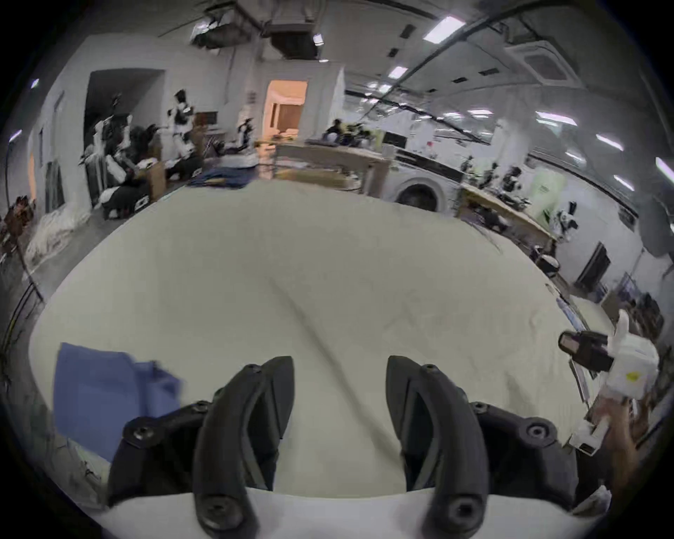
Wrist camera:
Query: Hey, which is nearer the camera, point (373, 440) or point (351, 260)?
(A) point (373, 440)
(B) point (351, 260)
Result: A
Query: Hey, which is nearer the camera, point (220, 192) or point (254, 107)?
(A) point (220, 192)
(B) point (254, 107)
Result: A
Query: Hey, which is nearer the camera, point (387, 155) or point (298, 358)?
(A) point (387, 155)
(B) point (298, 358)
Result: B
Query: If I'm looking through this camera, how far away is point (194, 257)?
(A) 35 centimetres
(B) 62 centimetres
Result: A
